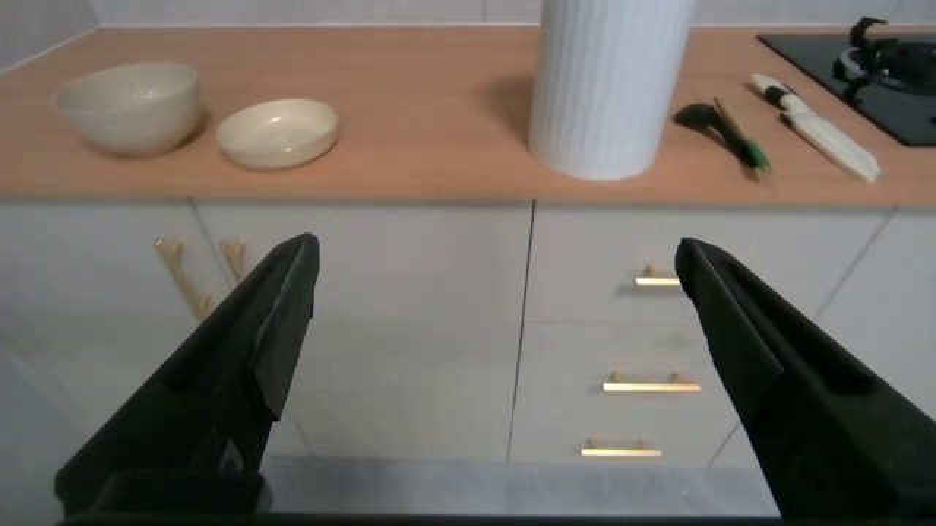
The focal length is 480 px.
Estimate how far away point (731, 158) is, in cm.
52.0
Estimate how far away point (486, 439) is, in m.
0.876
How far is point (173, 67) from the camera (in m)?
0.563
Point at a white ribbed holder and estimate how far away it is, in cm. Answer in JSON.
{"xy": [610, 81], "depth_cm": 41.4}
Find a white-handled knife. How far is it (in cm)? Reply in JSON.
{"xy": [816, 124], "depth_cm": 55.7}
